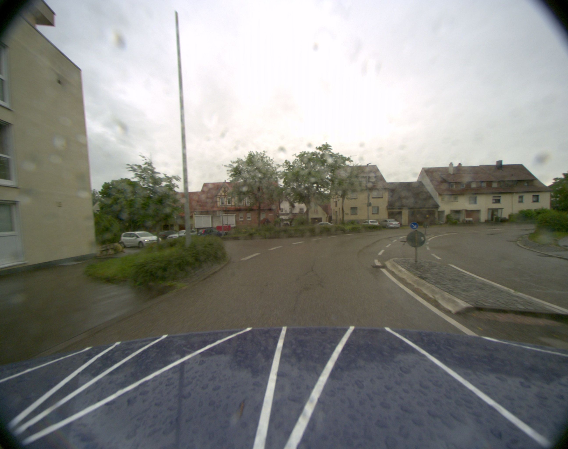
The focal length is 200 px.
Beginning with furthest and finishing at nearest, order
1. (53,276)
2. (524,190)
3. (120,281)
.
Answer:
(524,190) → (53,276) → (120,281)

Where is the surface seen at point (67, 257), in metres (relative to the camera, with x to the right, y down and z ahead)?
(-10.07, 1.43, 9.23)

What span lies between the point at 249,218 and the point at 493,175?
148 feet

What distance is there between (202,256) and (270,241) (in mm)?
11599

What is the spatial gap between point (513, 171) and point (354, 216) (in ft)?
102

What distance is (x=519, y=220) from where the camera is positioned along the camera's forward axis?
31928 mm

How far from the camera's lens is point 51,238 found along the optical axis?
8.50 meters

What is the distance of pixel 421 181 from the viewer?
129ft

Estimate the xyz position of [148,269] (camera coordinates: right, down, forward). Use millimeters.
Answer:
(-3555, 1125, 5200)

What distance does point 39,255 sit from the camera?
26.1 feet

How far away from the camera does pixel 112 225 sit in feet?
43.6

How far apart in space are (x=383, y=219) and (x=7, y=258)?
39.8m

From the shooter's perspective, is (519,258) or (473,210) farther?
(473,210)

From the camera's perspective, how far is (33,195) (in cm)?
782

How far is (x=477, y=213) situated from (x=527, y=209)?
26.5ft

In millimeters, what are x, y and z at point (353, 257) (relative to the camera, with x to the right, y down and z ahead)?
(3263, 1447, 9487)

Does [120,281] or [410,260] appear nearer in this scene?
[120,281]

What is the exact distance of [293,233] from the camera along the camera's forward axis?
22.6 m

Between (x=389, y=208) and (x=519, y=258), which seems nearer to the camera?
(x=519, y=258)

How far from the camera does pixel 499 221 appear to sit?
34.3 meters

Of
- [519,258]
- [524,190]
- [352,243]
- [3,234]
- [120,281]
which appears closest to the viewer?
[120,281]

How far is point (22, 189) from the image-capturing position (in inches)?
293

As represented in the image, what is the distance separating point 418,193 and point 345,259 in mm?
36667
